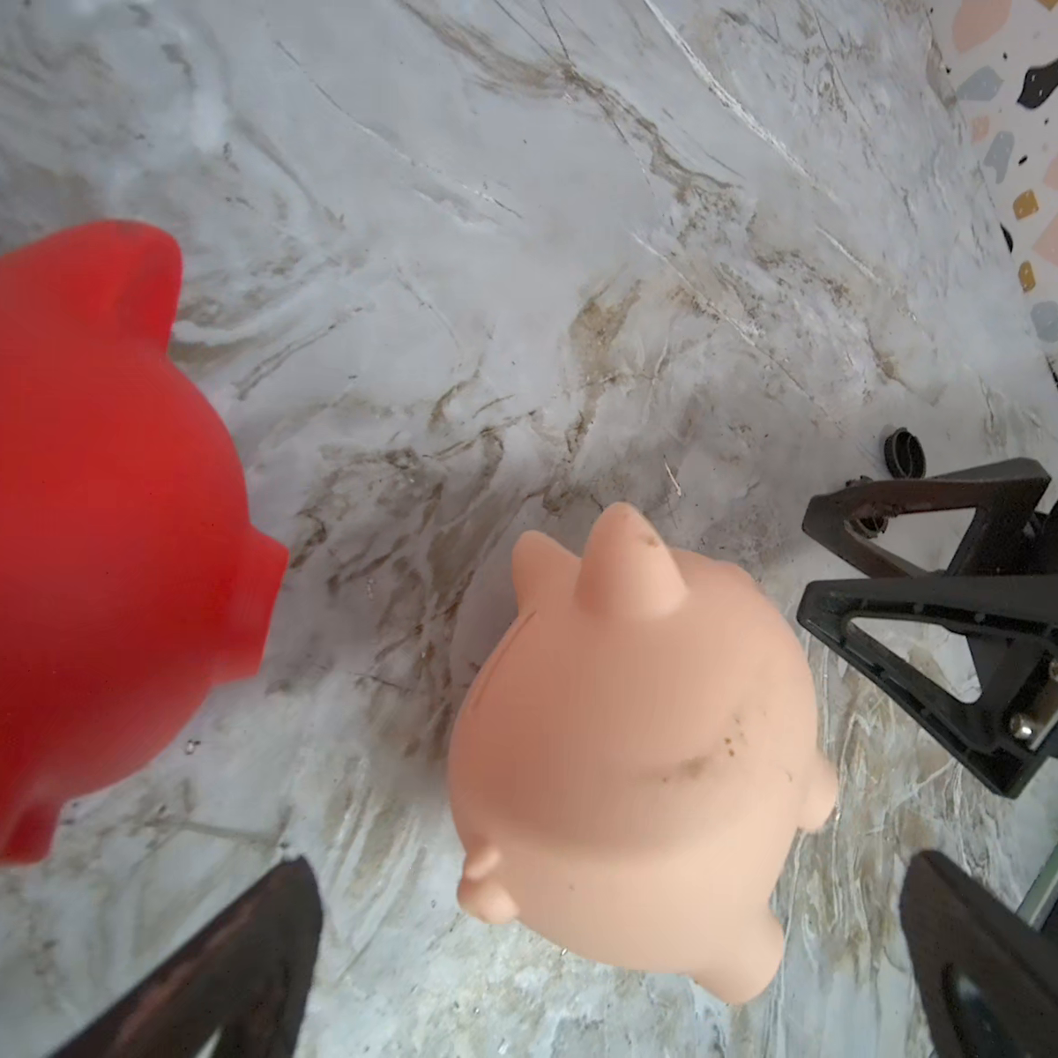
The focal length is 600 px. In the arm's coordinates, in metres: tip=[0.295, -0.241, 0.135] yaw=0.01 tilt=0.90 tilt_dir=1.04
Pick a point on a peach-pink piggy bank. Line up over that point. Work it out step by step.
Peach-pink piggy bank: at (638, 769)
Where the gripper would land: (501, 841)
Error right in the image: about 0.021 m
Error up in the image: about 0.015 m
Image right, in the arm's axes = (cos(yaw), sin(yaw)) = (cos(0.01), sin(0.01)) = (1.000, 0.010)
Image up, in the arm's axes = (-sin(yaw), cos(yaw)) = (-0.010, 1.000)
Move = error right * image right + error up * image up = 0.021 * (1.000, 0.010) + 0.015 * (-0.010, 1.000) = (0.021, 0.015) m
Goal = tip + move = (0.295, -0.241) + (0.021, 0.015) = (0.316, -0.226) m
Length of the move = sqrt(0.021^2 + 0.015^2) = 0.026 m
Lined up already (within 0.02 m)? 0.026 >= 0.02, so no
